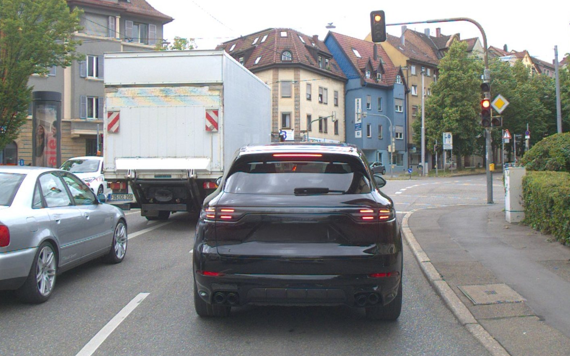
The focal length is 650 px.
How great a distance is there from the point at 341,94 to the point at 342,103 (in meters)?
1.01

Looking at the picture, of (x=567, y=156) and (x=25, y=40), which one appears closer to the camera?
(x=567, y=156)

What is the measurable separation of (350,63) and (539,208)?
68.7m

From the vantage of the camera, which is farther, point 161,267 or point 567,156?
point 567,156

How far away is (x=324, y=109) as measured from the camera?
7423 centimetres

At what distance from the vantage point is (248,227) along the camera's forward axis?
5.62m

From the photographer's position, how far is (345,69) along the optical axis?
78.9 m

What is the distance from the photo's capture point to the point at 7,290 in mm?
6313

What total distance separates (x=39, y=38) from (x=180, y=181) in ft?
54.8

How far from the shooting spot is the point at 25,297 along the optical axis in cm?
665

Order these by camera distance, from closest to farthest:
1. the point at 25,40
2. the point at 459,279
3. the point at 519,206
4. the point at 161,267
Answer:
the point at 459,279 → the point at 161,267 → the point at 519,206 → the point at 25,40

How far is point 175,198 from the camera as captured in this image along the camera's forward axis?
44.1 ft

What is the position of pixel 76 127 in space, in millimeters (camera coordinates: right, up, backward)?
(-16715, 3847, -52298)

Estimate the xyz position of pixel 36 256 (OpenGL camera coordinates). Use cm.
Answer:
(-252, -76, -666)

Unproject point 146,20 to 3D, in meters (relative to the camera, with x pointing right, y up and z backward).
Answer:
(-12.20, 13.26, -57.21)

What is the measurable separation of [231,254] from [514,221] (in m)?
8.92

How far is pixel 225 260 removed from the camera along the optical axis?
224 inches

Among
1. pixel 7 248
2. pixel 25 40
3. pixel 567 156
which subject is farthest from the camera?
pixel 25 40

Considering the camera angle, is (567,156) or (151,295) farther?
(567,156)

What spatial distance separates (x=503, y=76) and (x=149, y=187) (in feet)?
206

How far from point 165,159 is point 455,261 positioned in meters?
6.66

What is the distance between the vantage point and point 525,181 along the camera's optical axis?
12590 mm

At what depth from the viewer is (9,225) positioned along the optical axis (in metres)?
6.34
